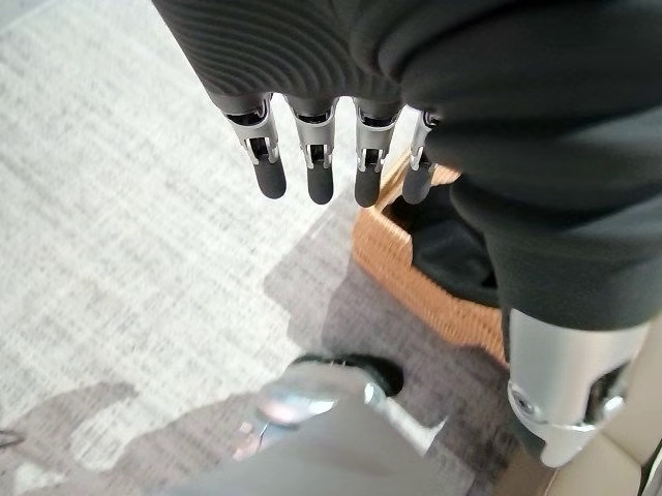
Query: What's the distance from my viewpoint to the surface at column 520, row 412?
(A) 13.7 cm
(B) 5.6 cm
(C) 8.8 cm
Result: C
Query: Which of the surface at column 308, row 300 or the surface at column 316, row 27 is the shorter distance from the camera?
(A) the surface at column 316, row 27
(B) the surface at column 308, row 300
Result: A
Query: Length of the straight line joining the surface at column 273, row 22 and the surface at column 520, row 412?
(A) 11.0 cm
(B) 5.2 cm
Result: A
Query: Which one is more distant from the lens: the surface at column 273, row 22 or the surface at column 455, row 274?
(A) the surface at column 273, row 22
(B) the surface at column 455, row 274
Result: B
Query: Report the depth value at the surface at column 612, row 152.
(A) 21.4 cm
(B) 9.8 cm
(C) 4.5 cm
(D) 47.0 cm
Result: C
